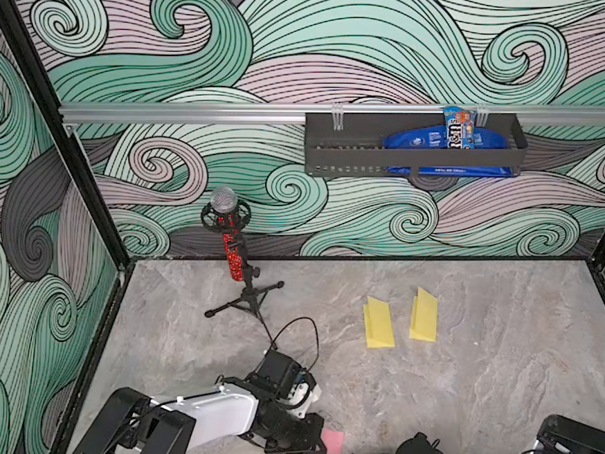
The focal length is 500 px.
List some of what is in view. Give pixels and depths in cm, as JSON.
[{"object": "black tripod mic stand", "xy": [232, 215], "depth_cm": 97.7}]
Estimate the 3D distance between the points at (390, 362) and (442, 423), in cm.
16.7
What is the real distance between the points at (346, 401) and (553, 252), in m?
0.678
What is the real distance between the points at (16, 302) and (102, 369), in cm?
22.6
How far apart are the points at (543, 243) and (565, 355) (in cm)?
32.6
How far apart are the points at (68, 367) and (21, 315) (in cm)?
19.2
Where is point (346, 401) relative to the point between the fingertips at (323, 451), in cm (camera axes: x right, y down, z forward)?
4.3, -7.6, 7.3
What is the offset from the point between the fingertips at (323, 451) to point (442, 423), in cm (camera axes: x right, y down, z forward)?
22.5, -4.0, 4.3
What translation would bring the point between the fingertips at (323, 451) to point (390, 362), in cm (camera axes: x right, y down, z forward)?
13.5, -14.6, 13.4
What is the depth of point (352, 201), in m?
1.151
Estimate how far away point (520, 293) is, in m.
1.168
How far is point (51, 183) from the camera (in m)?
0.983
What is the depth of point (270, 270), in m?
1.211
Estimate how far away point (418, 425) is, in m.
0.958
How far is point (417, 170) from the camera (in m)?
0.905
